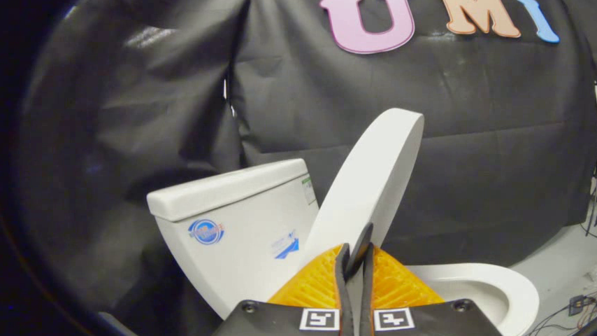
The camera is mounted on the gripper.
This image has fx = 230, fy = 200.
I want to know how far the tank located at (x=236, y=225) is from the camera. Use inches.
11.6 in

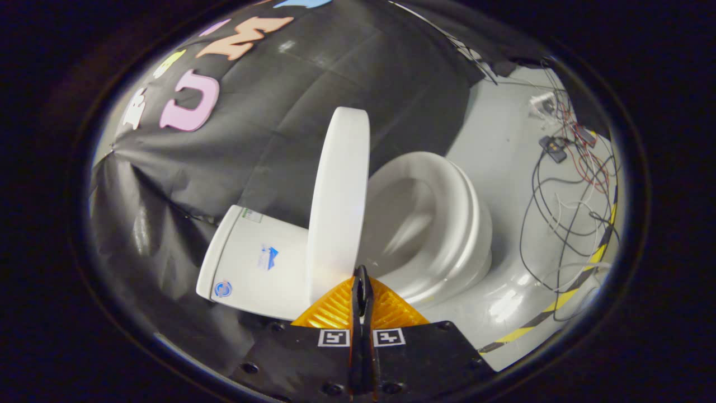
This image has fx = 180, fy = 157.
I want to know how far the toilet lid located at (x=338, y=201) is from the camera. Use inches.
4.8 in

